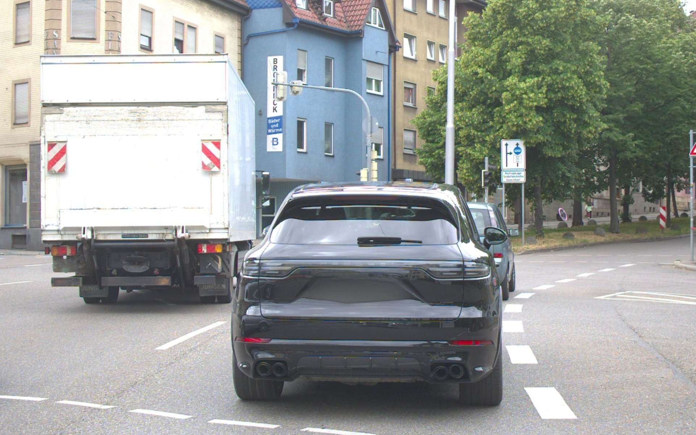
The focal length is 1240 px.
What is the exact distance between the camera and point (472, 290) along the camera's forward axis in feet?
26.5

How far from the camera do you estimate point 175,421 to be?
28.2 feet

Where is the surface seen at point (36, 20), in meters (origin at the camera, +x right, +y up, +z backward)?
(-12.40, 7.78, -49.42)

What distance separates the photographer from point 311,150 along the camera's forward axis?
197 feet

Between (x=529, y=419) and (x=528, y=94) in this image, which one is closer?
(x=529, y=419)

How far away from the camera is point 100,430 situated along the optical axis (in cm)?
830

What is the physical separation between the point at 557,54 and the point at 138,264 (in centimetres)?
3198

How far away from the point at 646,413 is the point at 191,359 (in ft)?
15.5

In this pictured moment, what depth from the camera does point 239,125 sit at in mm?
17109

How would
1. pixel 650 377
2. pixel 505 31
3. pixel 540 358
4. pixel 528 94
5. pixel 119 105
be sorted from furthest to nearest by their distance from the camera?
pixel 505 31 → pixel 528 94 → pixel 119 105 → pixel 540 358 → pixel 650 377

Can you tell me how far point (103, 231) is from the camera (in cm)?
1648

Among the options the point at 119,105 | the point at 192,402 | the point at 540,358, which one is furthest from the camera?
the point at 119,105

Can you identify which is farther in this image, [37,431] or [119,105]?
[119,105]

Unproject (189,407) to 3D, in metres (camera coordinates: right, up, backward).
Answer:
(-1.17, -1.39, -9.15)

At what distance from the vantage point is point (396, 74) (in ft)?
212

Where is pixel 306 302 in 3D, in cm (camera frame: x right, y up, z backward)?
(-28, -57, -840)

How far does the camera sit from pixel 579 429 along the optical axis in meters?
8.49

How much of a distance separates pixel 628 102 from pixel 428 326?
45.1 m

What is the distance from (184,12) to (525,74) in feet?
51.4

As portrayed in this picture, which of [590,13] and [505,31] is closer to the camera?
[590,13]

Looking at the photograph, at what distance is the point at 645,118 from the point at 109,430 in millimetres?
47689

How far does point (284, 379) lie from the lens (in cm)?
830

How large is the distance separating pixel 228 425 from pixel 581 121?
3897cm
